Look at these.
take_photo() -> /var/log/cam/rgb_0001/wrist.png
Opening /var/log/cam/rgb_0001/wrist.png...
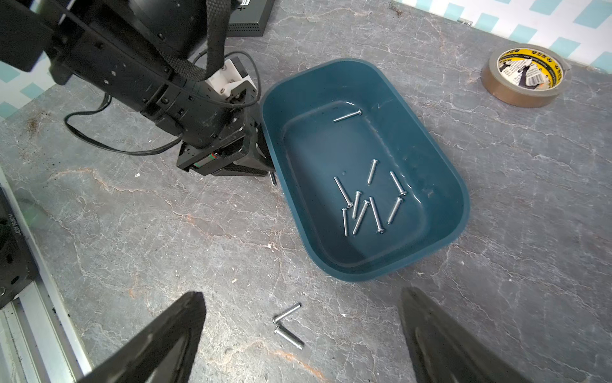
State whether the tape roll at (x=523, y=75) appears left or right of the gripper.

right

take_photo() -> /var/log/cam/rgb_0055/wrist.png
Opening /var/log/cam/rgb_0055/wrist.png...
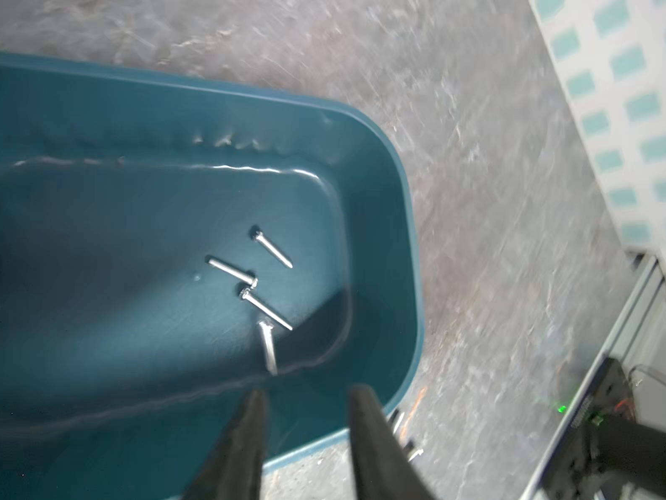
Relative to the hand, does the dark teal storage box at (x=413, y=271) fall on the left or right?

right

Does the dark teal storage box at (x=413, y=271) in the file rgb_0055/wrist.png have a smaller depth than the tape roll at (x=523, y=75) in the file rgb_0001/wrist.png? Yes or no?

yes

